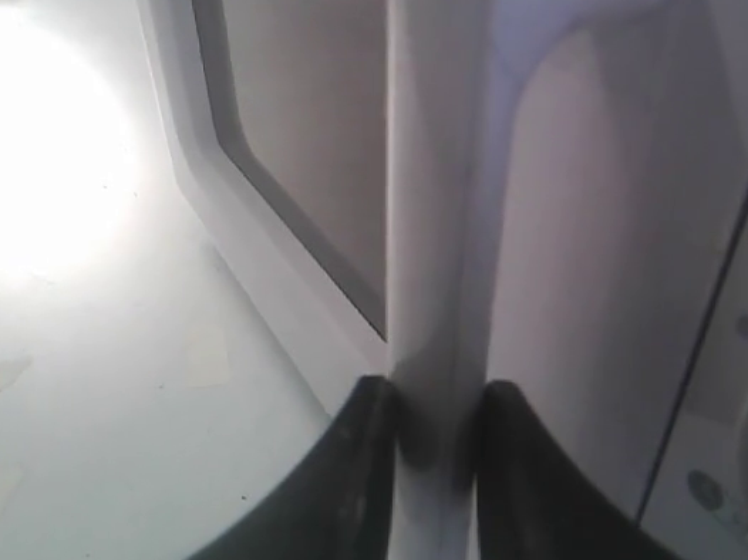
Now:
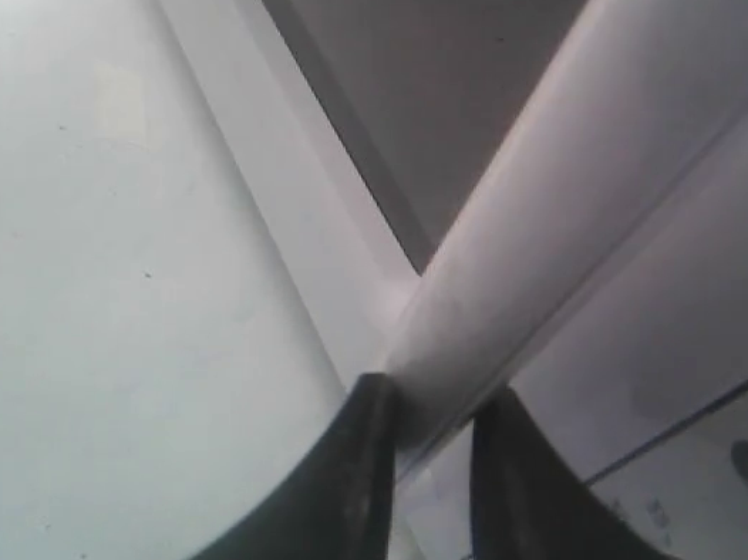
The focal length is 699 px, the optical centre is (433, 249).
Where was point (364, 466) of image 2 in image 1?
on the gripper
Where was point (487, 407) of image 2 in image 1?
on the gripper
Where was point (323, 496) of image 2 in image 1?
on the gripper
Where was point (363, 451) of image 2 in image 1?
on the gripper
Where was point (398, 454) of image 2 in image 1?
on the gripper
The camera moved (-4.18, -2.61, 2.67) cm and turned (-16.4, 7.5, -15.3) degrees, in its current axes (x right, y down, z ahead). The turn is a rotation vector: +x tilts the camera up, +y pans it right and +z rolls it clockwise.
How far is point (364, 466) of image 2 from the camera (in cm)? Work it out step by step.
In image 1: it moves with the camera, so can't triangulate
Depth: about 8.6 cm
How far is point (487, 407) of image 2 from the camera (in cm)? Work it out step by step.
In image 1: it moves with the camera, so can't triangulate
Depth: about 10.4 cm
